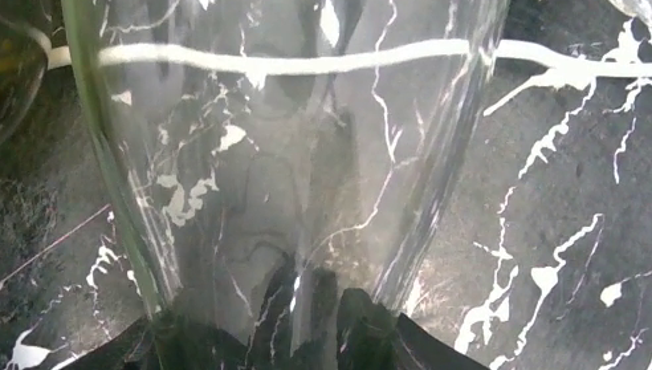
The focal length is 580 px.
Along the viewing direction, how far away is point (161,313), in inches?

Around 5.1 inches.

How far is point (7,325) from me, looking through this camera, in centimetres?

Depth: 14.8 centimetres.

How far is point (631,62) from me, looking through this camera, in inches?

Around 6.9 inches.

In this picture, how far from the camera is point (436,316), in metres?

Estimated at 0.165 metres.

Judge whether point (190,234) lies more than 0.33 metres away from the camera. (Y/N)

N

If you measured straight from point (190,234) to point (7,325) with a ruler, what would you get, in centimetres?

About 5.6 centimetres, straight-line.

